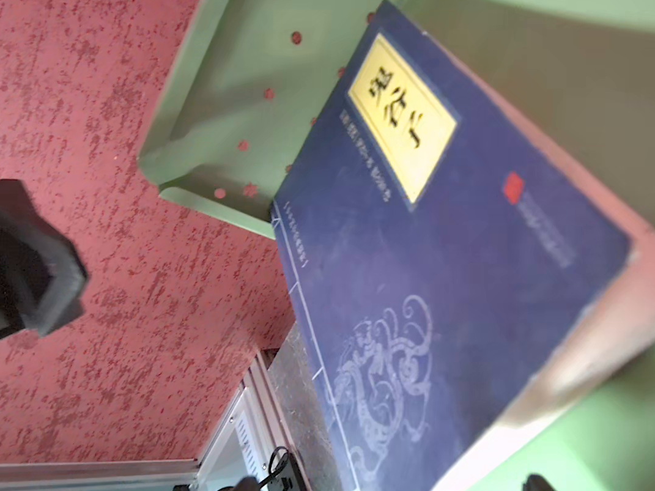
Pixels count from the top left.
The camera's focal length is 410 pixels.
Kindly provide the distance between the spot at pixel (4, 97) and the spot at pixel (469, 222). Measure in metres.
About 0.571 meters
For the log: distance between the spot at pixel (153, 295) and the spot at pixel (482, 192)? Measure in metres.
About 0.650 meters
Distance between the spot at pixel (485, 369) and the spot at pixel (186, 144) please
Measure in metres.
About 0.191 meters
From the camera, how far is the spot at pixel (482, 192)? Measure in metres.
About 0.120 meters
Please report the distance between the lens and the spot at pixel (186, 144). Measure in metres.
About 0.234 meters
Which one is deeper in the image, the spot at pixel (255, 184) or the spot at pixel (469, 222)?
The spot at pixel (255, 184)
depth check: the spot at pixel (4, 97) beyond the spot at pixel (153, 295)? True or false?
False
How far off is the spot at pixel (485, 369) from whoever took this picture? Measure in metres.
About 0.105 meters
